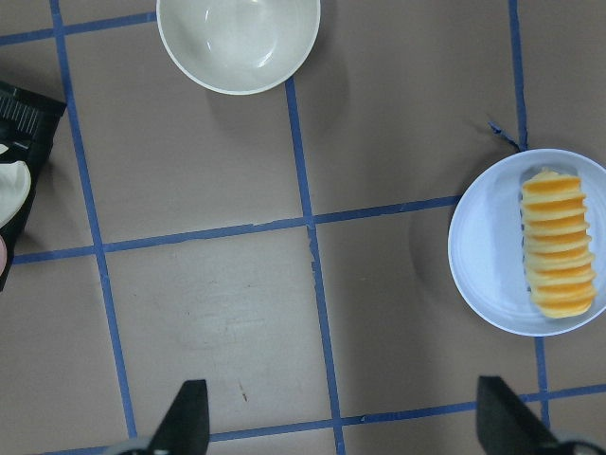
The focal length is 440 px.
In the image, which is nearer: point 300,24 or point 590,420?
point 300,24

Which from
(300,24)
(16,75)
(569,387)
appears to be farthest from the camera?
(569,387)

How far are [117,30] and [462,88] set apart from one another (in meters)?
0.376

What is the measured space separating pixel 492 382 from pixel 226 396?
430 mm

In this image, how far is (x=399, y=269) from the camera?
0.494 meters

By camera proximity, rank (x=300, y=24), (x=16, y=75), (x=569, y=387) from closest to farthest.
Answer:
(x=300, y=24) < (x=16, y=75) < (x=569, y=387)

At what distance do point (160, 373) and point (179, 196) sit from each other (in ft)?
0.680

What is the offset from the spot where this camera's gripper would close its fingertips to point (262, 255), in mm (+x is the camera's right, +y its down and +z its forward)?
(-61, -28, 334)

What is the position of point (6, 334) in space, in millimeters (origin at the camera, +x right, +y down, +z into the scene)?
(-347, 121, 507)

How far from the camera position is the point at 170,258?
19.52 inches

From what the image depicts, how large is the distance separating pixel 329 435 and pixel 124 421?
24.2cm

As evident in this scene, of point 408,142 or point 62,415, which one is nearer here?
point 408,142

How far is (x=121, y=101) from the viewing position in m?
0.478

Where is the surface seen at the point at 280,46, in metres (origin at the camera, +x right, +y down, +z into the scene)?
(-0.026, -0.191, 0.460)

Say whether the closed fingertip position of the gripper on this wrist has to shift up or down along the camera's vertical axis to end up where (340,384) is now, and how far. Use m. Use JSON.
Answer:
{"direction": "down", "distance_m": 0.122}

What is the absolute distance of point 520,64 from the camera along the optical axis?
0.469m

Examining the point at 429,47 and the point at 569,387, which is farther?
the point at 569,387

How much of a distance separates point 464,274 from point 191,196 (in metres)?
0.314

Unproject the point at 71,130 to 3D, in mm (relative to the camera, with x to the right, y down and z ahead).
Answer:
(-257, -109, 482)

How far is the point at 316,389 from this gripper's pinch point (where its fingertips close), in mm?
372

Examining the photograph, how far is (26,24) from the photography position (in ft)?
1.545

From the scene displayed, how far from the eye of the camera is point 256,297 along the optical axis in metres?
0.499

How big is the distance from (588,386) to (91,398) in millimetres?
579

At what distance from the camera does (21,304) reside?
0.503 m

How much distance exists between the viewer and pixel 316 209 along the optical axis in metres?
0.488

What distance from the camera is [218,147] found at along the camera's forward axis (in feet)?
1.582

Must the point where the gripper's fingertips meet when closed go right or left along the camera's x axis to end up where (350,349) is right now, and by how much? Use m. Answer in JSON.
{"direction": "right", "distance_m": 0.040}
